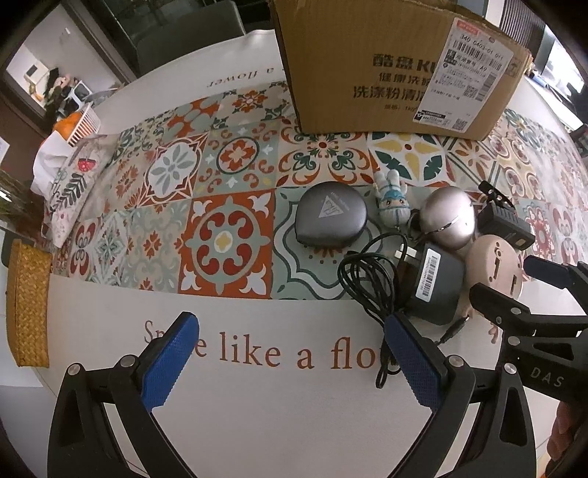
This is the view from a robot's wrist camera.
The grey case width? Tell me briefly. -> Close to 5.4 cm.
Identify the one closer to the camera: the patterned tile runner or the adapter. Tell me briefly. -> The nearer one is the adapter.
